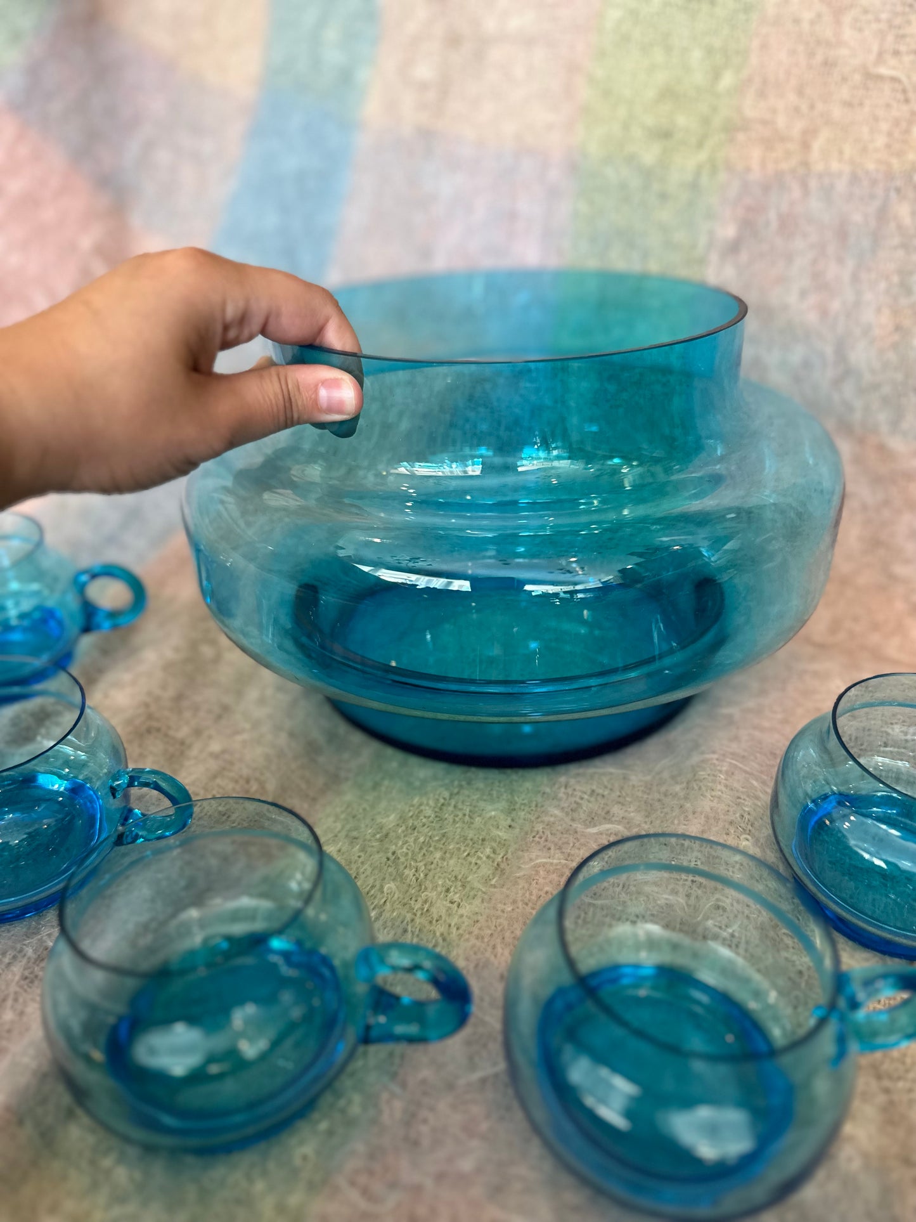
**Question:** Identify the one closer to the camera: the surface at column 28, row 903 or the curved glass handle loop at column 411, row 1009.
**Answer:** The curved glass handle loop at column 411, row 1009.

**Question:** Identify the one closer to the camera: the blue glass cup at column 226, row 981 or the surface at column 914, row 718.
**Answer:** The blue glass cup at column 226, row 981.

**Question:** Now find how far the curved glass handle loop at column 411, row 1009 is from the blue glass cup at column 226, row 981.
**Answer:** Roughly 4.7 centimetres.

